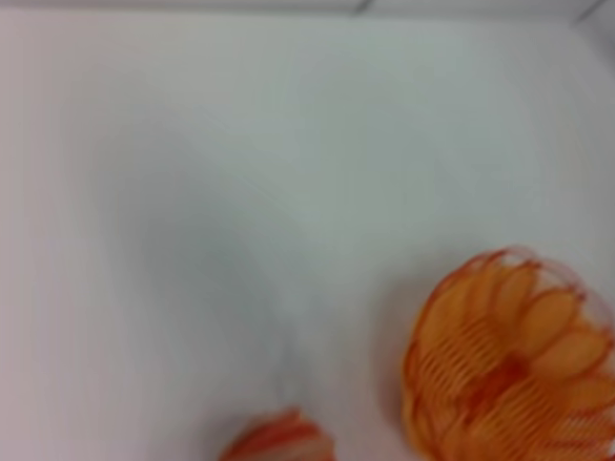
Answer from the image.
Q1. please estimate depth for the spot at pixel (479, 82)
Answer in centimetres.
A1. 63.3 centimetres

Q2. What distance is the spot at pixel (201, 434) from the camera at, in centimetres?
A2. 30.2 centimetres

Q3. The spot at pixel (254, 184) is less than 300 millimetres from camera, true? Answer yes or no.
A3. no

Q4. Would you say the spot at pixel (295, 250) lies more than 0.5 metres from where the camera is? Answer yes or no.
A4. no

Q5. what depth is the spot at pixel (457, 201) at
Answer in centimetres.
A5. 50.8 centimetres

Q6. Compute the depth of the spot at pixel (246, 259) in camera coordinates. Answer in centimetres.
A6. 36.7 centimetres

